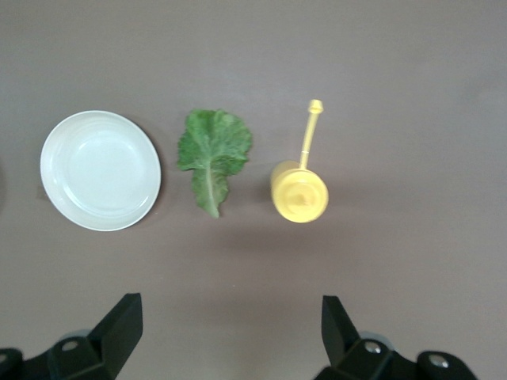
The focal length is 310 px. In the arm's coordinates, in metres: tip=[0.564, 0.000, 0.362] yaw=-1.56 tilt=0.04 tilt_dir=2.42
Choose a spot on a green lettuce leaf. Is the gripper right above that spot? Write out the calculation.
Green lettuce leaf: at (215, 142)
Spot straight below the gripper: (252, 194)
Gap right in the image ≈ -0.058 m
Gap up in the image ≈ 0.089 m
Image right, in the arm's axes = (cos(yaw), sin(yaw)) = (cos(-1.56), sin(-1.56)) = (0.011, -1.000)
Image up, in the arm's axes = (-sin(yaw), cos(yaw)) = (1.000, 0.011)
Move = gap right * image right + gap up * image up = -0.058 * (0.011, -1.000) + 0.089 * (1.000, 0.011) = (0.088, 0.059) m
Target = tip + move = (0.564, 0.000) + (0.088, 0.059) = (0.652, 0.059) m
Distance to move = sqrt(0.088^2 + 0.059^2) = 0.106 m
Lined up (within 0.02 m)? 0.106 >= 0.02, so no
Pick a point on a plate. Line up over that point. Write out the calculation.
Plate: at (99, 161)
Spot straight below the gripper: (252, 194)
Gap right in the image ≈ -0.257 m
Gap up in the image ≈ 0.061 m
Image right, in the arm's axes = (cos(yaw), sin(yaw)) = (cos(-1.56), sin(-1.56)) = (0.011, -1.000)
Image up, in the arm's axes = (-sin(yaw), cos(yaw)) = (1.000, 0.011)
Move = gap right * image right + gap up * image up = -0.257 * (0.011, -1.000) + 0.061 * (1.000, 0.011) = (0.058, 0.258) m
Target = tip + move = (0.564, 0.000) + (0.058, 0.258) = (0.622, 0.258) m
Distance to move = sqrt(0.058^2 + 0.258^2) = 0.264 m
Lined up to begin with (within 0.02 m)? 0.264 >= 0.02, so no
